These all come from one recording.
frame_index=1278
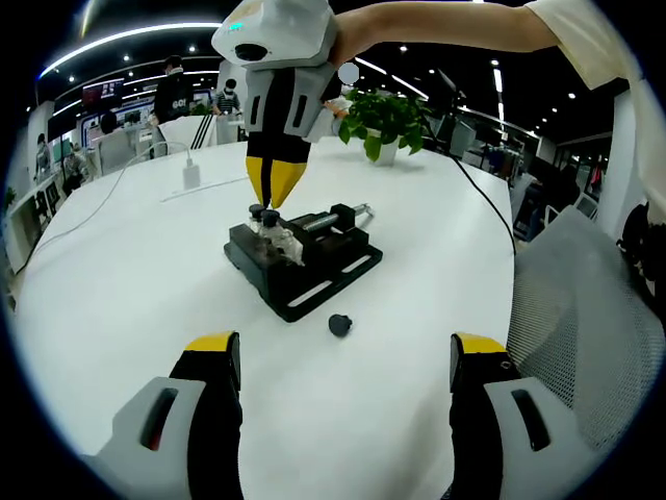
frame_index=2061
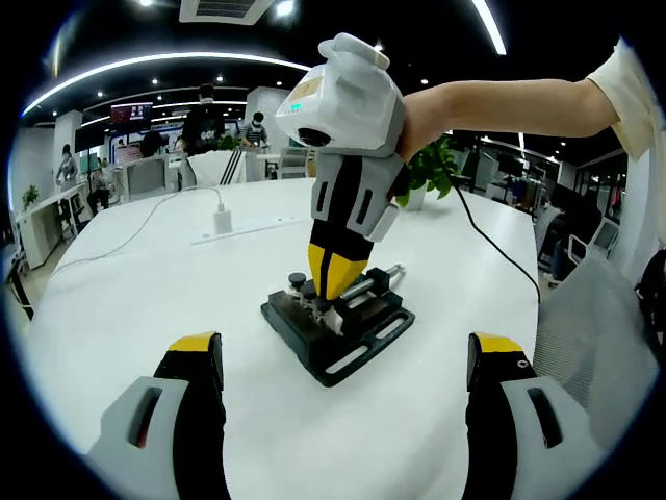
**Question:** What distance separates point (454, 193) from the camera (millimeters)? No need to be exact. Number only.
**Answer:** 1410

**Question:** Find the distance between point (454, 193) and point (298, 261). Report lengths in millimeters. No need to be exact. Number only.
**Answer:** 1419

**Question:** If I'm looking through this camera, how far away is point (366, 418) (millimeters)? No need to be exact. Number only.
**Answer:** 143

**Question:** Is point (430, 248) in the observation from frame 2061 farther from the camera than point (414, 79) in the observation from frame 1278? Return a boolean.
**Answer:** False

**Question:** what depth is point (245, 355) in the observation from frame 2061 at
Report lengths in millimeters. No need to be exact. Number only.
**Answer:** 189

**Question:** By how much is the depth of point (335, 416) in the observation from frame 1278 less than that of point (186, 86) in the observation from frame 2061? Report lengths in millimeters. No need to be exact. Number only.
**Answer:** 3038

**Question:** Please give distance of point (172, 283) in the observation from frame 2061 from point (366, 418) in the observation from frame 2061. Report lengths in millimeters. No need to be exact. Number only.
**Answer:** 321

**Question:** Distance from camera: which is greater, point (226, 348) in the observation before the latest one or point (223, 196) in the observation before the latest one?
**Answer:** point (223, 196) in the observation before the latest one

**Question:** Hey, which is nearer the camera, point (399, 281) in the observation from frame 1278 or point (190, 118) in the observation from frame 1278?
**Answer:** point (399, 281) in the observation from frame 1278

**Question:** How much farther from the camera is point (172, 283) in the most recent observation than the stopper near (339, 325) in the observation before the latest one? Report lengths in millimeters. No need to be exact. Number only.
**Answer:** 96

